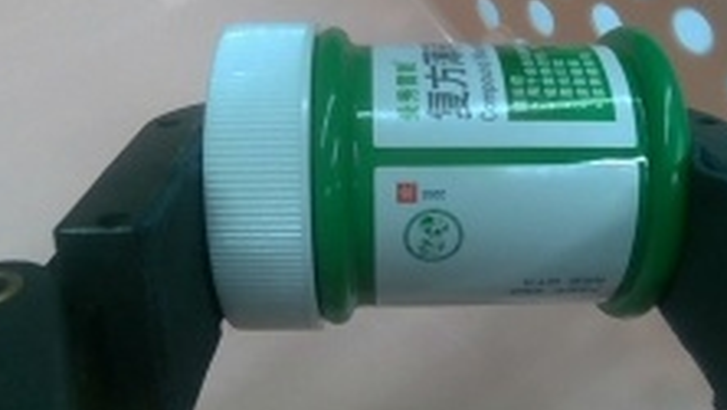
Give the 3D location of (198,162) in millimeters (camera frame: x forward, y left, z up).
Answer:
(76, 17, 5)

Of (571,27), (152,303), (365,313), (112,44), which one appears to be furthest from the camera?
(112,44)

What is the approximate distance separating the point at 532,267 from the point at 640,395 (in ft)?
0.36

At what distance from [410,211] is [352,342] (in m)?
0.10

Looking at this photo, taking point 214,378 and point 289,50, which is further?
point 214,378

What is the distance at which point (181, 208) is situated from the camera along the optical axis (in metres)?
0.07

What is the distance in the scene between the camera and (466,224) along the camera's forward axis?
7.5 centimetres

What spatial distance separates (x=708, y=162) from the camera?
7.5cm

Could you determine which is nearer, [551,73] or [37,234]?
[551,73]

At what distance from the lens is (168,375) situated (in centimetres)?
6.8

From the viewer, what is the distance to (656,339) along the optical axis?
0.17 m

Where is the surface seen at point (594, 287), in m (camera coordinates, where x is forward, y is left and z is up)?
(0.080, -0.026, -0.009)

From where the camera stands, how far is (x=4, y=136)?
0.19 metres

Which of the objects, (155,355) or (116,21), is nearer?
(155,355)

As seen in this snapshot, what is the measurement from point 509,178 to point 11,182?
0.507 feet

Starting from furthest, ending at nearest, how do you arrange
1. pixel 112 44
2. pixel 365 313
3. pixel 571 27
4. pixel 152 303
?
pixel 112 44 > pixel 365 313 > pixel 571 27 > pixel 152 303

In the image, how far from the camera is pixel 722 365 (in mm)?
69

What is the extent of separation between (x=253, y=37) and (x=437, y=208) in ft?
0.09

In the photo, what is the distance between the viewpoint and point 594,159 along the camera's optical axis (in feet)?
0.24

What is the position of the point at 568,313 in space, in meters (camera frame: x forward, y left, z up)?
(0.174, -0.051, -0.027)

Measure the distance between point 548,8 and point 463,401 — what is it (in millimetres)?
92

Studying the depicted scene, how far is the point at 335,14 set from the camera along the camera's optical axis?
0.662ft
